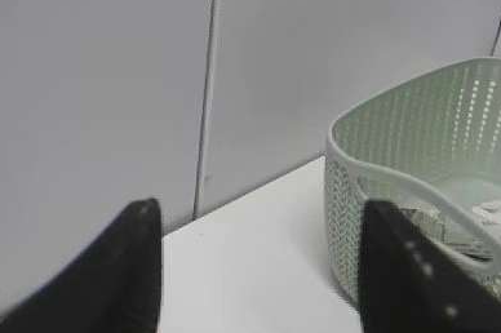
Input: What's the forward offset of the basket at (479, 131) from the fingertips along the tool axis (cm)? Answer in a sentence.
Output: The fingertips would draw level with the basket at (479, 131) after a forward move of 33.2 centimetres.
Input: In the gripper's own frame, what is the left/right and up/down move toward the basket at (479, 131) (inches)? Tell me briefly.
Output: Shift 6.7 inches right and 5.3 inches down.
